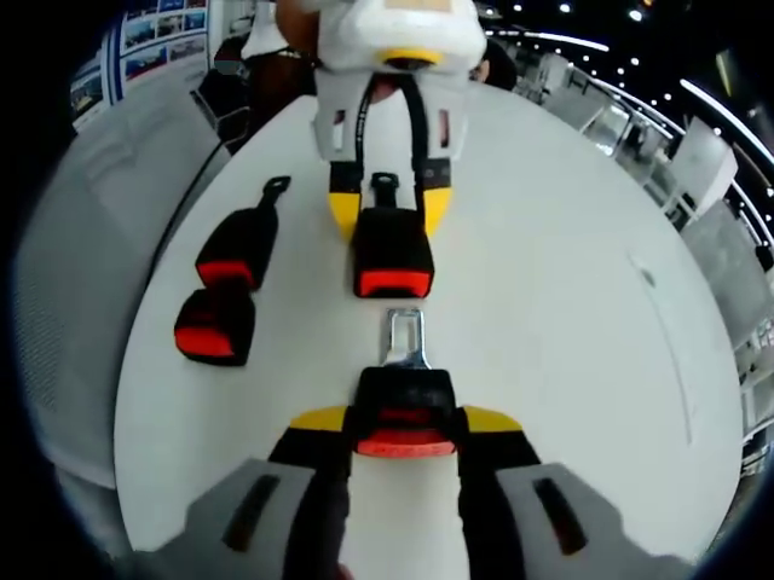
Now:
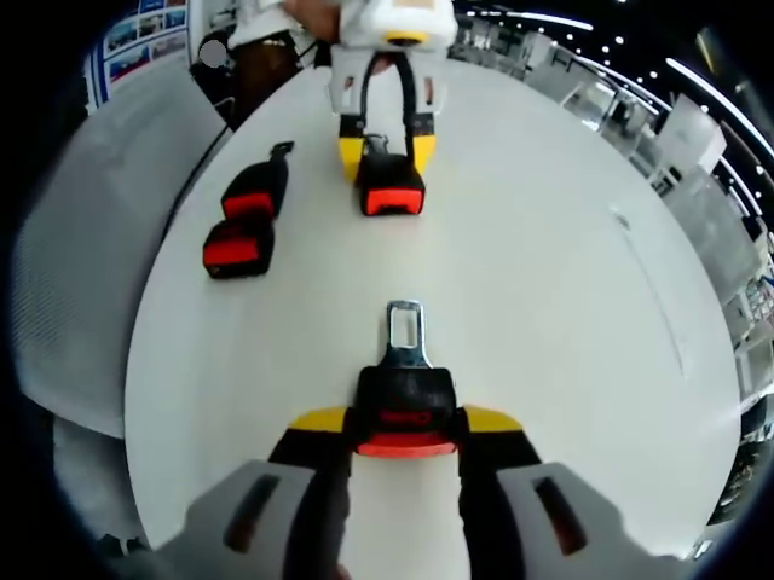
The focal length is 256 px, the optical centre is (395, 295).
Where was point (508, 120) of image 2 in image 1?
[530, 154]
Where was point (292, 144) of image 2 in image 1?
[288, 180]
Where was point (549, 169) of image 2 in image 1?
[575, 218]
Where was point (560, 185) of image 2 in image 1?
[587, 239]
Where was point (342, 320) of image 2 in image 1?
hidden
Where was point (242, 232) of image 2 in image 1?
[214, 322]
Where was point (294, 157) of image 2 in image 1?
[288, 199]
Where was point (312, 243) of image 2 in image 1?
[299, 330]
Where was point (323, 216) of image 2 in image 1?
[313, 292]
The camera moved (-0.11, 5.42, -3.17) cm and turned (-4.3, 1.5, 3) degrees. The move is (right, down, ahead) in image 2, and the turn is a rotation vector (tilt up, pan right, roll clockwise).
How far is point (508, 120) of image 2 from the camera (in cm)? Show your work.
Match in image 1: (530, 154)
Lens distortion: too large to triangulate
Estimated depth ≈ 41.2 cm
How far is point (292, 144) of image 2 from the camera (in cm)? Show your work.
Match in image 1: (288, 180)
Lens distortion: too large to triangulate
Estimated depth ≈ 25.9 cm
